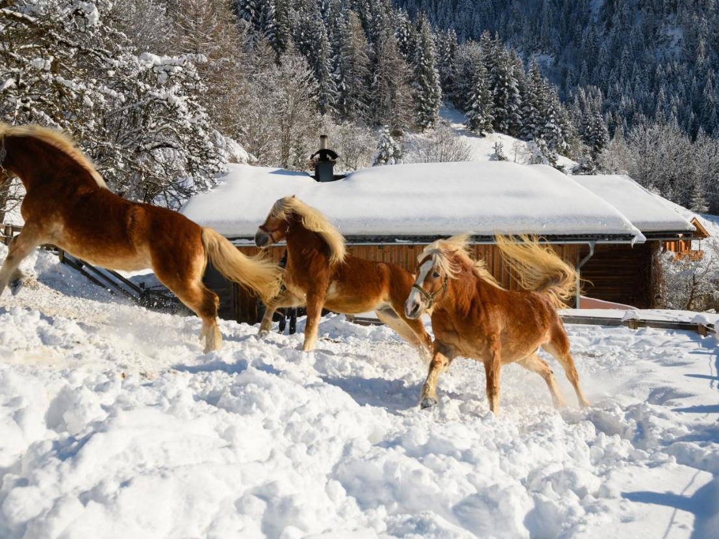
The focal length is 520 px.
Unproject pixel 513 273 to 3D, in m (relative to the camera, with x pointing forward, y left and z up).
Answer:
(16.92, -5.02, -0.14)

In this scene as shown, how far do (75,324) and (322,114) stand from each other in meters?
64.9

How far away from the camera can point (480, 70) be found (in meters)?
69.8

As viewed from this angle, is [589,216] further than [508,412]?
Yes

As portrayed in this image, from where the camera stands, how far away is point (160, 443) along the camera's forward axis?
268 centimetres

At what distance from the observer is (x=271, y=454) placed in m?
2.97

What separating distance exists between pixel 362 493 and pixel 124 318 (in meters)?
5.26

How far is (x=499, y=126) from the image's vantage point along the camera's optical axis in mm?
71801

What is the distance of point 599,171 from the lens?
52.6m

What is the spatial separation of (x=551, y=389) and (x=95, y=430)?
447 centimetres

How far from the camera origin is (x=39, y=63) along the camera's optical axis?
8.02 meters

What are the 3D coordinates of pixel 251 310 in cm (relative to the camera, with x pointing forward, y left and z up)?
(1635, 342, -130)

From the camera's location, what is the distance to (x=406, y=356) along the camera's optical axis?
303 inches

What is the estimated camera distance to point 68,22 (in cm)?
856

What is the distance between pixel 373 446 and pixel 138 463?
4.86ft

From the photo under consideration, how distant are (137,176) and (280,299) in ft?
37.6

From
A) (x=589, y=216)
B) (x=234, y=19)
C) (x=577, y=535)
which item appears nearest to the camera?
(x=577, y=535)

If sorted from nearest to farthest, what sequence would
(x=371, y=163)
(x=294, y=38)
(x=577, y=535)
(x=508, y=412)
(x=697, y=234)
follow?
(x=577, y=535) < (x=508, y=412) < (x=697, y=234) < (x=371, y=163) < (x=294, y=38)

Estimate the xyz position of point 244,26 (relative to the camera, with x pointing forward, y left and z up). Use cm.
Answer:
(5271, 1169, 2466)

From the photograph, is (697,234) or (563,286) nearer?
(563,286)

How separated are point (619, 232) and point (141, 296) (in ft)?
50.8

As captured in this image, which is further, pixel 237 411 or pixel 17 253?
pixel 17 253

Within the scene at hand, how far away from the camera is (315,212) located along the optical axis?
6.51m
